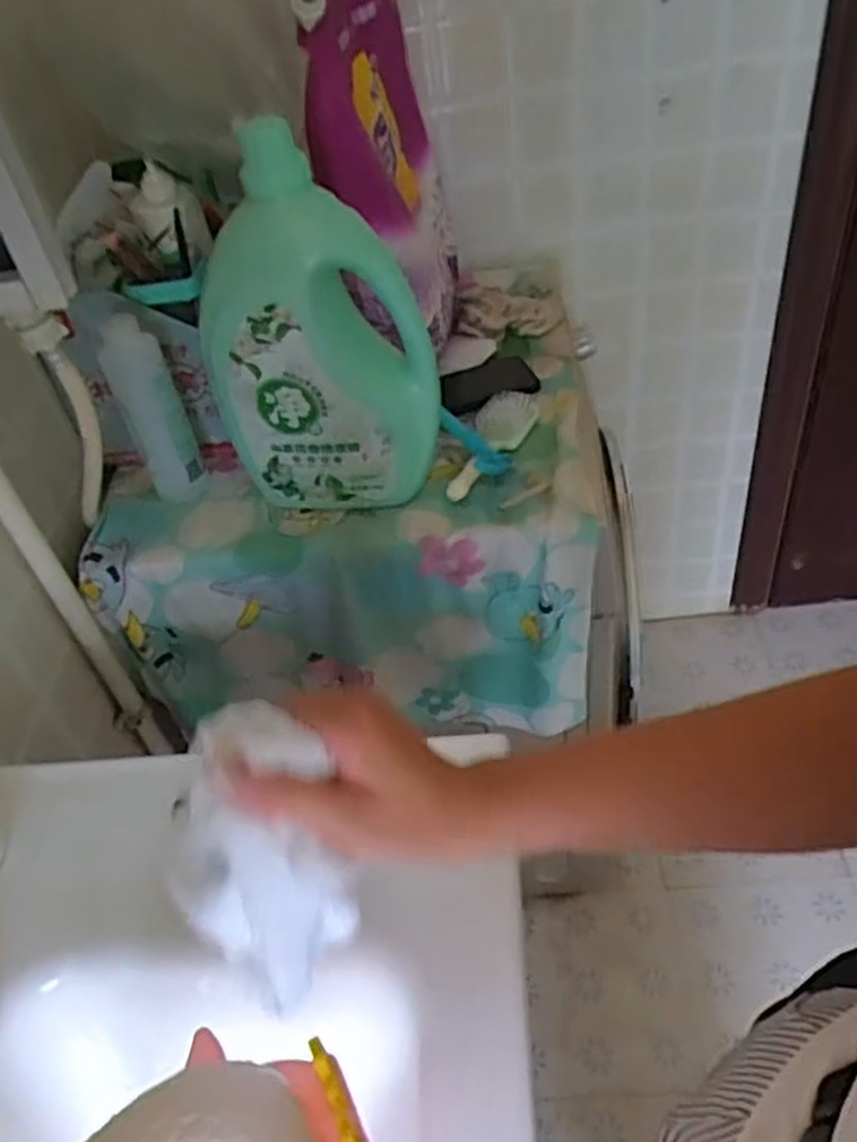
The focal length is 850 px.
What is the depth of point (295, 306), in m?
0.777
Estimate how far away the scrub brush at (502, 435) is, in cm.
94.6
